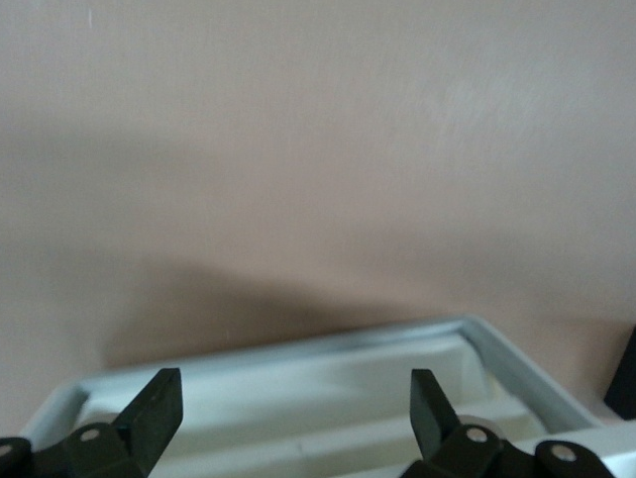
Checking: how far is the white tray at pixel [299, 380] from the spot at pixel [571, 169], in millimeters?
226mm
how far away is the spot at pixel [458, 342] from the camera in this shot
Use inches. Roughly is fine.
10in
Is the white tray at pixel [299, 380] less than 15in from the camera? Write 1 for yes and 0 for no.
1
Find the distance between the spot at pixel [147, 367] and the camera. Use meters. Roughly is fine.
0.26m
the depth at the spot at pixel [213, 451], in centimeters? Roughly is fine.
26cm
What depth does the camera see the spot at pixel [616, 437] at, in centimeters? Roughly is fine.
15cm
